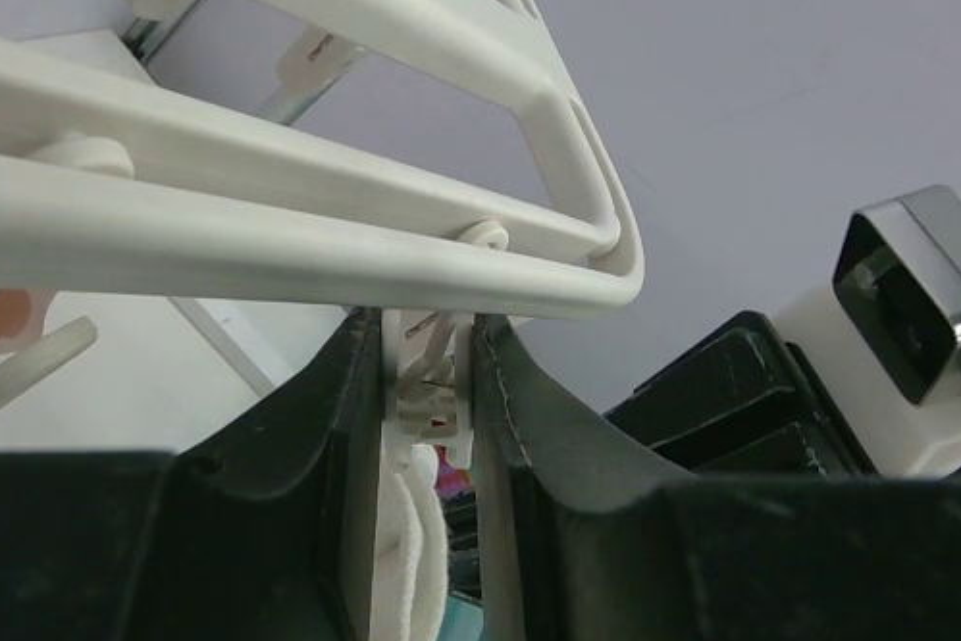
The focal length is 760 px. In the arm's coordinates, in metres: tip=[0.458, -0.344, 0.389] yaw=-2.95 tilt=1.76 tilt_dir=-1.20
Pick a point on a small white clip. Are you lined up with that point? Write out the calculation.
Small white clip: pixel (440, 378)
Where the gripper would land if lowered straight down: (424, 325)
Gap right in the image ≈ 0.001 m
Gap up in the image ≈ -0.015 m
Image right, in the arm's axes = (cos(yaw), sin(yaw)) = (cos(-2.95), sin(-2.95)) = (-0.982, -0.190)
Image up, in the arm's axes = (-sin(yaw), cos(yaw)) = (0.190, -0.982)
Move = gap right · image right + gap up · image up = 0.001 · (-0.982, -0.190) + (-0.015) · (0.190, -0.982) = (-0.004, 0.015) m
Target = tip + move = (0.458, -0.344) + (-0.004, 0.015) = (0.454, -0.329) m
Length of the move = √((-0.004)² + 0.015²) = 0.016 m
Lined up (within 0.02 m)? 0.016 < 0.02, so yes
